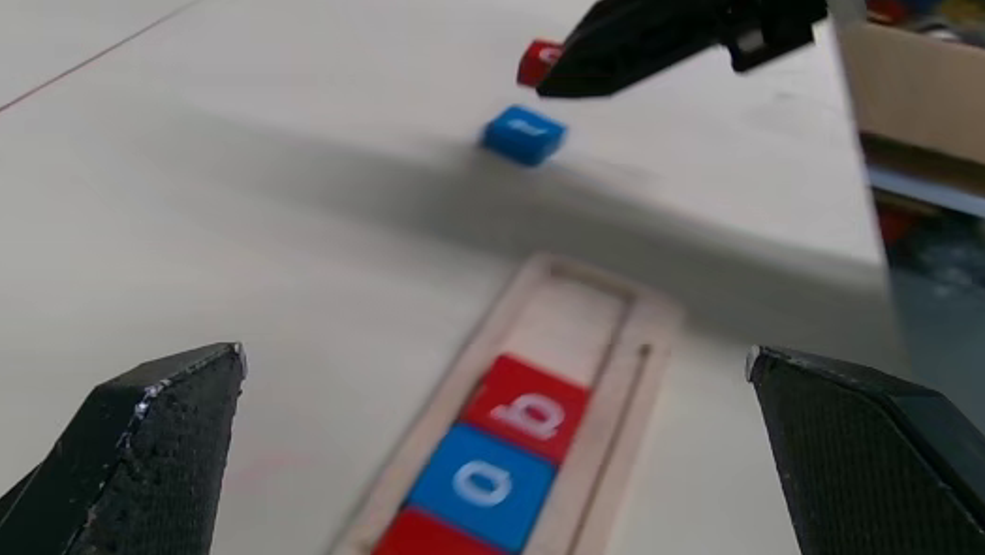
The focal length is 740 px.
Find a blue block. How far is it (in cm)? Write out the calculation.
Pixel: (478, 484)
Edges: (428, 459), (539, 512)
Size in pixels = sqrt((539 - 428)**2 + (512 - 459)**2) = 123 px
Actual size ~ 3.1 cm
Depth = focal length * actual size / size in pixels = 740 * 3.1 / 123 = 18.7 cm
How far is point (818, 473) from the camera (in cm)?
8.6
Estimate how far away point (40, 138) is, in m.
0.305
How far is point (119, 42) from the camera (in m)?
0.381
